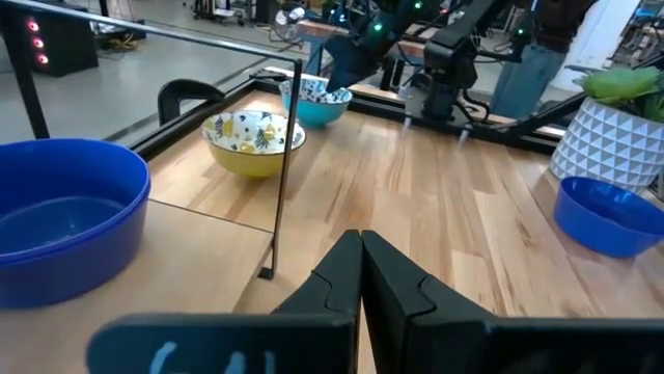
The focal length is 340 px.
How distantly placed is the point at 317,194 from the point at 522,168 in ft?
1.216

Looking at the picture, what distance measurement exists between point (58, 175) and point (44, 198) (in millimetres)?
20

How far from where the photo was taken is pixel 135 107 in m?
2.565

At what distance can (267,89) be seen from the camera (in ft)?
2.236

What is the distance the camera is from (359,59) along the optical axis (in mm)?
491

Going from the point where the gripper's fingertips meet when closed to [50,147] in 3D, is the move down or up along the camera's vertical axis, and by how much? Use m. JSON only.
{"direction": "up", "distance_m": 0.049}

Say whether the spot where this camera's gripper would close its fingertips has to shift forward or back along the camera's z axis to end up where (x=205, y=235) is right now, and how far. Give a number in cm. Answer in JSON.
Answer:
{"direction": "forward", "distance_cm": 14.5}

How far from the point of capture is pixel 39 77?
276.3cm

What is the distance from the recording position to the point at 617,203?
440 millimetres

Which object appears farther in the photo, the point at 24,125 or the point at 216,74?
the point at 216,74

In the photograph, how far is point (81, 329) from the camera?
17.8 cm

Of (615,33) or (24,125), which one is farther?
(615,33)

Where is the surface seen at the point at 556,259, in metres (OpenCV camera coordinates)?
(0.246, 0.076, 0.370)

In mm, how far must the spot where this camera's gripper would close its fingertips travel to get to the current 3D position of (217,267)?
154

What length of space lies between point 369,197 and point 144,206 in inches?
10.24

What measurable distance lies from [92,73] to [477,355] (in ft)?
12.709

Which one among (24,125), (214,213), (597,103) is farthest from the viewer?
(24,125)

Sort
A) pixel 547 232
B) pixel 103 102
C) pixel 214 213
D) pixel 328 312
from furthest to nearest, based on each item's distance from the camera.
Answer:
pixel 103 102, pixel 547 232, pixel 214 213, pixel 328 312

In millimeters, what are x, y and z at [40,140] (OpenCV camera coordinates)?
(-200, -34, 227)

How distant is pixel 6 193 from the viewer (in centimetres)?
21.9

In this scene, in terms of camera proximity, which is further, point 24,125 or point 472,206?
point 24,125

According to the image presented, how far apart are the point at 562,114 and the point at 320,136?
1.413 feet

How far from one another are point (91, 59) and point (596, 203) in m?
3.929

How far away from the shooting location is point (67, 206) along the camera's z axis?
239 millimetres

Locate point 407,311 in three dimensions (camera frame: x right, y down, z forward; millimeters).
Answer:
(13, 22, 62)

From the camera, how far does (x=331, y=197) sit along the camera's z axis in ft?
1.319

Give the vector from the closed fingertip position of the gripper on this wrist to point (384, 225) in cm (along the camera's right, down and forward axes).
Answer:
(4.5, 2.0, 26.3)
